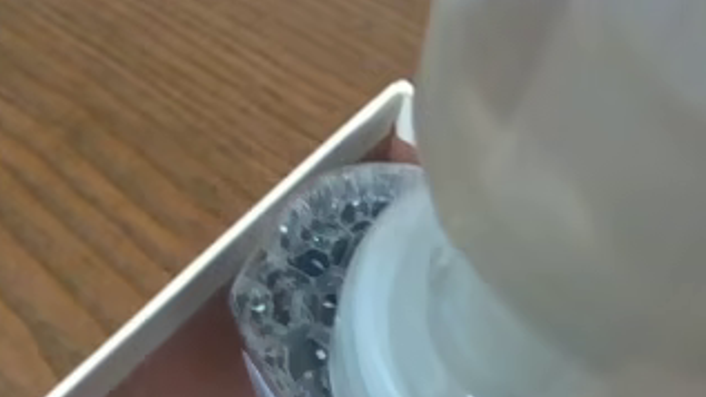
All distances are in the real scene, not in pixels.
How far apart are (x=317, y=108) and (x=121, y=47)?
2.86 inches

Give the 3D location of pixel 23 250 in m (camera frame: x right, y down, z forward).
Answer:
(-0.099, 0.015, 0.207)

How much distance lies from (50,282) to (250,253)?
12.0 cm

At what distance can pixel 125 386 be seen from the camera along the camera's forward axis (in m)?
0.109

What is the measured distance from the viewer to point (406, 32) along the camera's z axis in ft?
0.842

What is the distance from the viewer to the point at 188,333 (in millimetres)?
115

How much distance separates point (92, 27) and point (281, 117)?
78 mm

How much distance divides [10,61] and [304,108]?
104 mm

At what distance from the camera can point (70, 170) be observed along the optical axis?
0.728ft

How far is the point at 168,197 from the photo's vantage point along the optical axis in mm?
219

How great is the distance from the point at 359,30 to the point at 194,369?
6.28 inches

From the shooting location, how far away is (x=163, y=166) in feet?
0.737

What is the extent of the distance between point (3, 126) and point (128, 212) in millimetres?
56

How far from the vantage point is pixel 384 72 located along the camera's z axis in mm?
247

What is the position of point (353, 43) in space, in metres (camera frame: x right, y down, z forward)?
(-0.001, -0.053, 0.253)

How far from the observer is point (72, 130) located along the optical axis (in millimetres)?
230

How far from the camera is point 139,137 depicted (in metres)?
0.230

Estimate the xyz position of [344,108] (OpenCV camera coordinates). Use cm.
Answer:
(-0.3, -2.9, 23.9)
